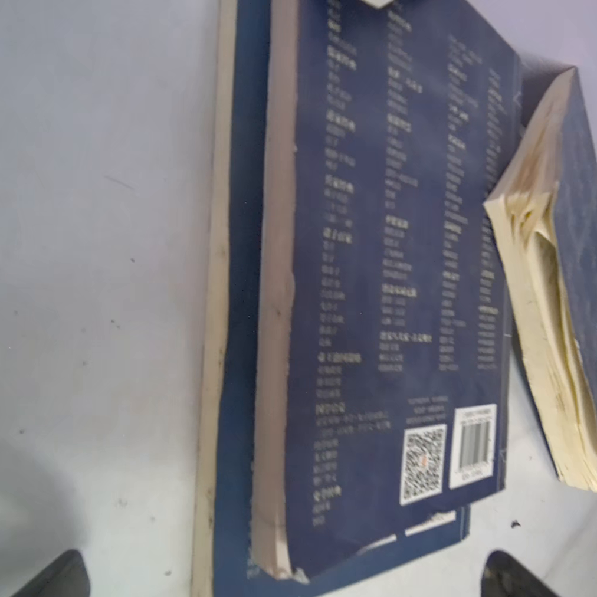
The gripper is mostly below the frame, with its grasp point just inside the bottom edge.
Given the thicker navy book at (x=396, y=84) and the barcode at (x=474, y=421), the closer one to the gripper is the barcode.
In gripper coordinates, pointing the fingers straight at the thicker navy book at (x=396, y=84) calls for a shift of 36 mm right and 101 mm up.
